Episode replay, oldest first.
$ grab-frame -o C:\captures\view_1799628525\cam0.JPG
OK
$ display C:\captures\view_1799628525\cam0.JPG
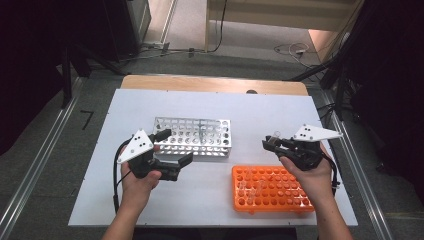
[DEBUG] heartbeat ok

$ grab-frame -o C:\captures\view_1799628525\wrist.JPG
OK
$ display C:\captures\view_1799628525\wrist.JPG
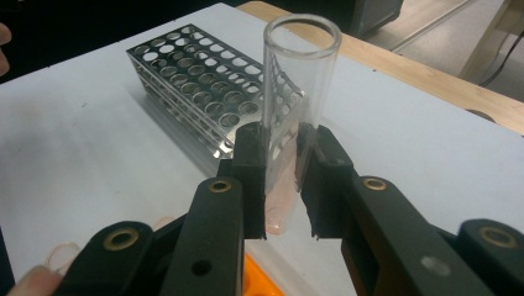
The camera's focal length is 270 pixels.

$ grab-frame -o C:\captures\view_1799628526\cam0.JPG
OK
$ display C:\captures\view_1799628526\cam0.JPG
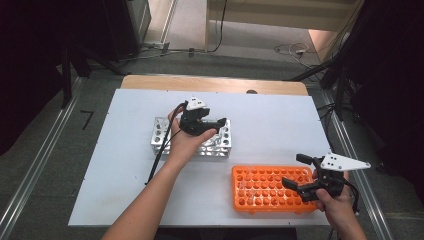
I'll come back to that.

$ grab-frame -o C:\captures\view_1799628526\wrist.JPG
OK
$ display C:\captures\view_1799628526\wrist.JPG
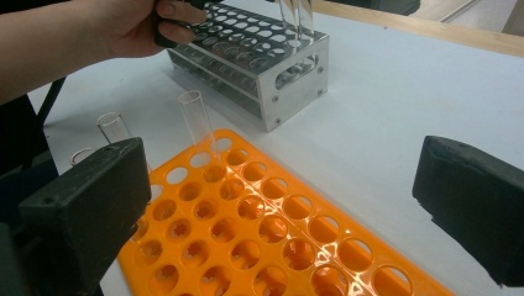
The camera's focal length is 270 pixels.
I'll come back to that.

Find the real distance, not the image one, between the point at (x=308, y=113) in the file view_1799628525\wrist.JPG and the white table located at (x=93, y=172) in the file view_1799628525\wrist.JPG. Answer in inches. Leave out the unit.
12.5
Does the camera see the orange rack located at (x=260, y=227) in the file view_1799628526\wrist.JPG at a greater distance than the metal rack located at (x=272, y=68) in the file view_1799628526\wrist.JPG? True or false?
false
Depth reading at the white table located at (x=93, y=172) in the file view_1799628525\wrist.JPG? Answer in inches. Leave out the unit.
12.2
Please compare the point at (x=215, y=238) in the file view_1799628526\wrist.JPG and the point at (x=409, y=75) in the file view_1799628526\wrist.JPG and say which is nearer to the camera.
point at (x=215, y=238) in the file view_1799628526\wrist.JPG
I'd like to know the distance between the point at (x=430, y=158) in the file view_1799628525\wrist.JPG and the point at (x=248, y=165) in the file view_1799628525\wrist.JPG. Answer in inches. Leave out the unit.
11.8
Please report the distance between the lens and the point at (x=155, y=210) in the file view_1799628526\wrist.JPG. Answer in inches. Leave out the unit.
7.6
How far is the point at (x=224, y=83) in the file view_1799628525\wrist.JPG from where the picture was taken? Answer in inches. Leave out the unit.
11.4
